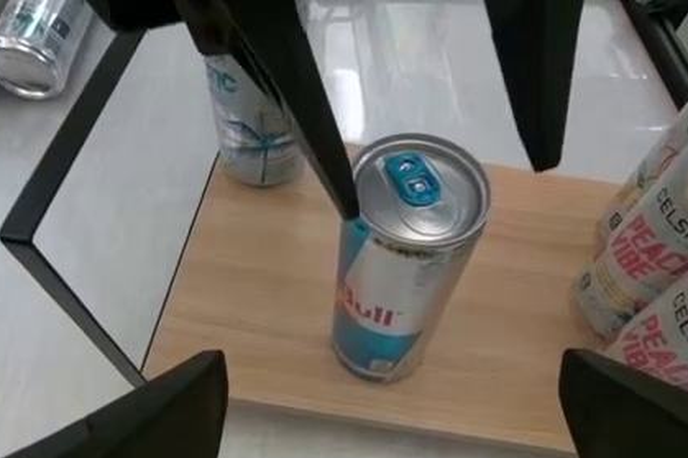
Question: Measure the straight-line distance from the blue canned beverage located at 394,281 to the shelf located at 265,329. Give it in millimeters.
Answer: Somewhere around 126 mm.

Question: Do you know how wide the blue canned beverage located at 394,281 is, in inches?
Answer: Around 1.9 in, I'd say.

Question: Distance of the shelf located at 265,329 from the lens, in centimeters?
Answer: Somewhere near 30.9 cm.

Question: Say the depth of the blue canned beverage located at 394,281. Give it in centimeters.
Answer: 20.4 cm.

